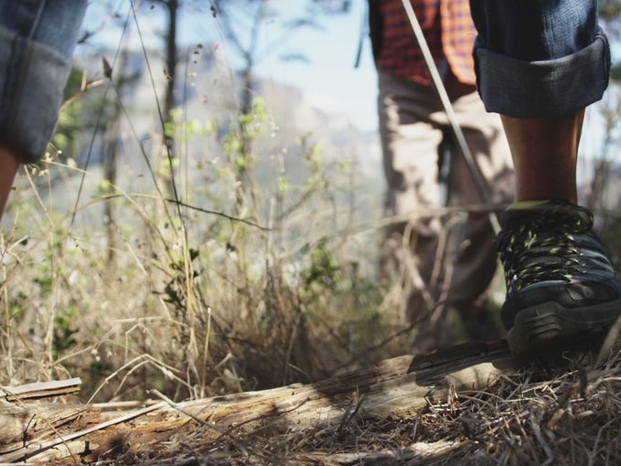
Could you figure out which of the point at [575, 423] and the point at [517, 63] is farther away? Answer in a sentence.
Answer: Ranking the point at [575, 423] and the point at [517, 63] by depth, the farther comes out as the point at [517, 63].
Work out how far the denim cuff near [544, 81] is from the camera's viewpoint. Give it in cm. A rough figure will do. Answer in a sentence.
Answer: The denim cuff near [544, 81] is at a depth of 98 centimeters.
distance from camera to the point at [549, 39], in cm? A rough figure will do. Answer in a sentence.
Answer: The point at [549, 39] is at a depth of 97 centimeters.
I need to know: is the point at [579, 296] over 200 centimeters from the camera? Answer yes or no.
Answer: no
